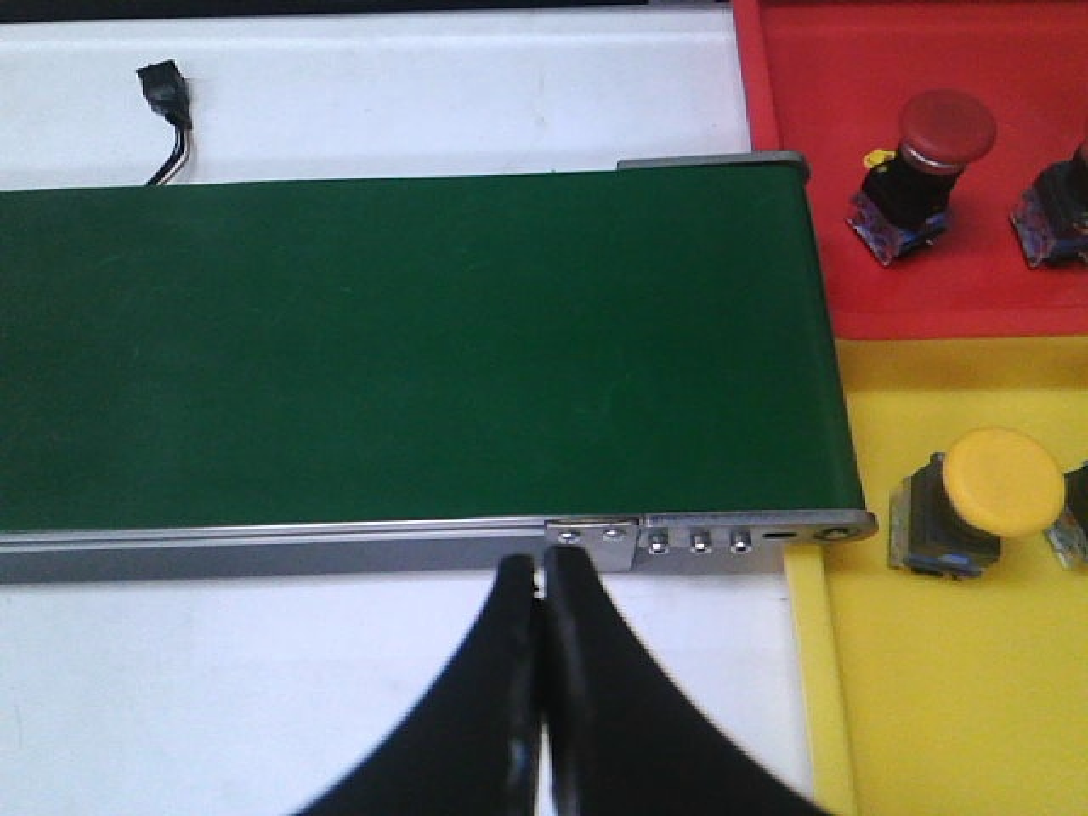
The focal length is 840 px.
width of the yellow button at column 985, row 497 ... 37 millimeters.
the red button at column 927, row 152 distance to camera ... 342 millimeters.
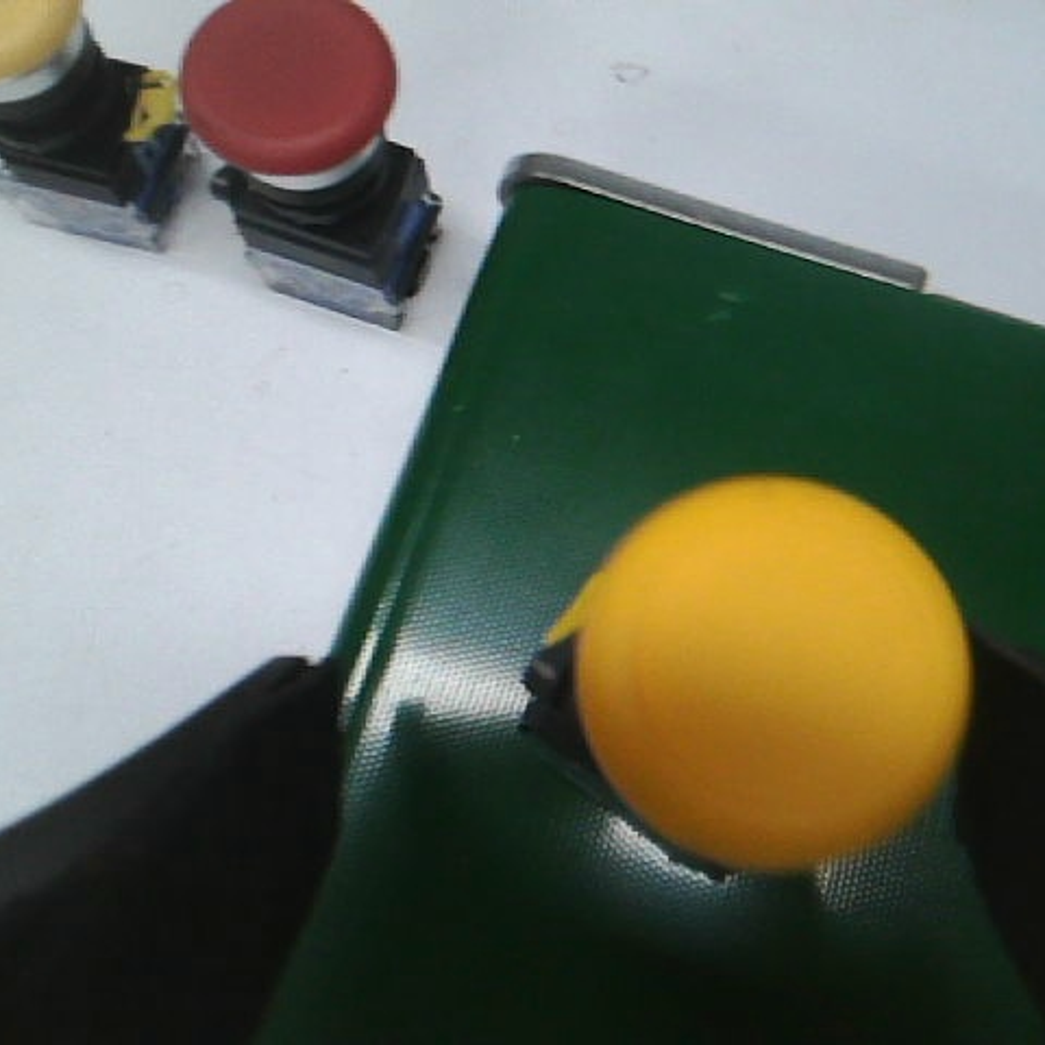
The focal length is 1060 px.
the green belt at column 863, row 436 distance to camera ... 190 millimeters.
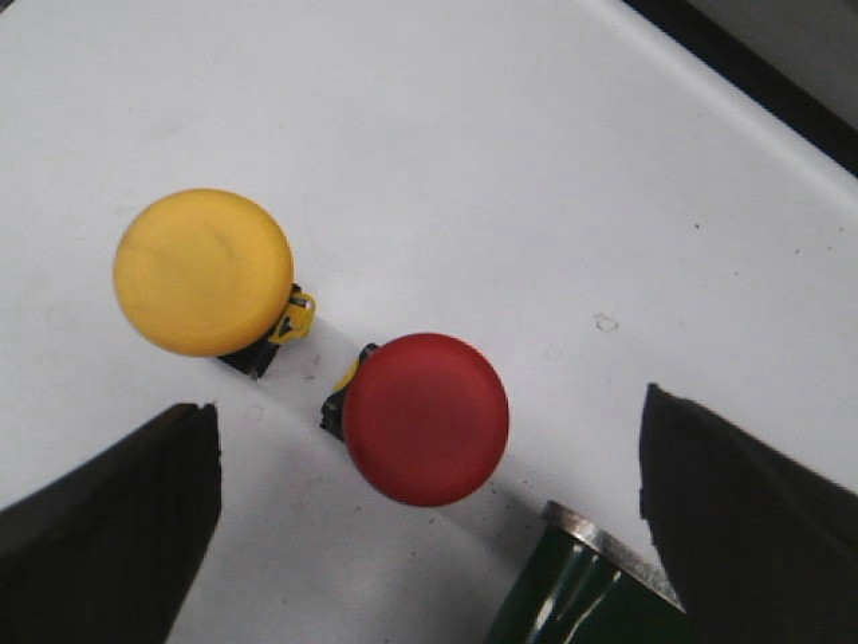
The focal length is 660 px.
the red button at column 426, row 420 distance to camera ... 149 millimeters.
